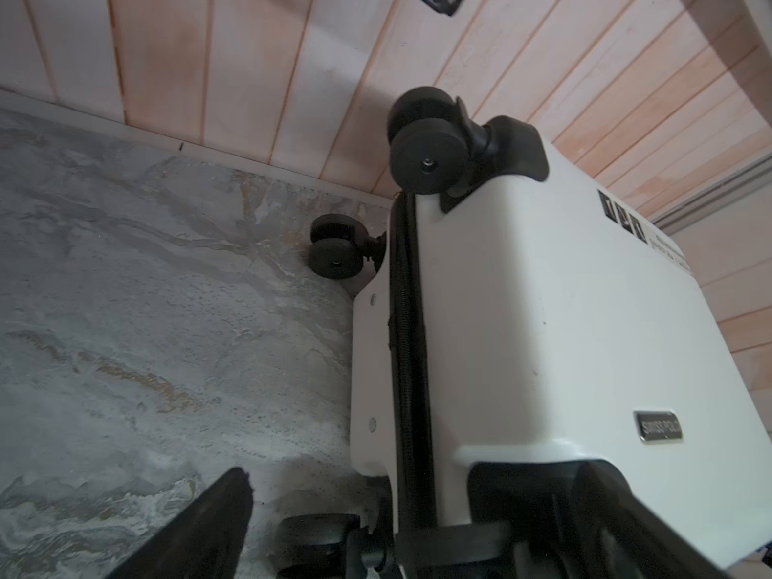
> Estimate how much forward motion is left before the fingertips come level with the wheel at x=337, y=262. (Unit: centimeters)
25.6
> pointing line of jaws within 5 cm of the wheel at x=337, y=262
(Y/N)
N
